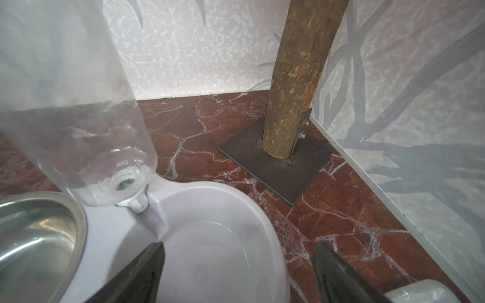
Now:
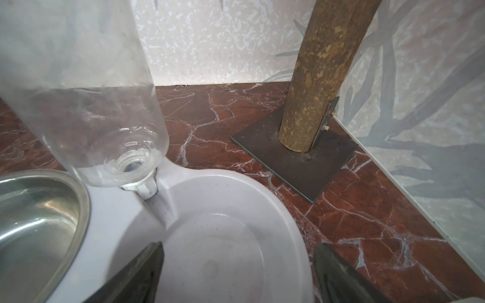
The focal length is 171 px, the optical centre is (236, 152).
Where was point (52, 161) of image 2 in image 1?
[45, 180]
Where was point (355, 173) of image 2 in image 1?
[331, 175]
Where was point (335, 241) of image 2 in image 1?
[312, 239]
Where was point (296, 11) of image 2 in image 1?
[275, 25]
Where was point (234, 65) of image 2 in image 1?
[220, 76]
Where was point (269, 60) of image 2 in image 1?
[253, 70]
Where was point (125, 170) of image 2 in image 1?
[118, 188]
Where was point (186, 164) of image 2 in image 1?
[175, 176]
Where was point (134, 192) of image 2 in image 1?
[127, 207]
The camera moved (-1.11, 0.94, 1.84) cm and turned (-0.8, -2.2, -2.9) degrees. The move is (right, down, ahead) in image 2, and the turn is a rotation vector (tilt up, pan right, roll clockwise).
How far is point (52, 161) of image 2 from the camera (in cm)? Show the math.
In image 1: (45, 180)
Lens distortion: small
With the camera's turn undone = (45, 180) rotated by (0.8, 2.2, 2.9) degrees = (58, 167)
Disparity in x = 58 - 52 = 6 px, too small to triangulate
Estimated depth ≈ 22.6 cm
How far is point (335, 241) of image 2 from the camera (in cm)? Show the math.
In image 1: (312, 239)
Lens distortion: small, but non-square pixels can throw off triangulation
Estimated depth ≈ 17.4 cm
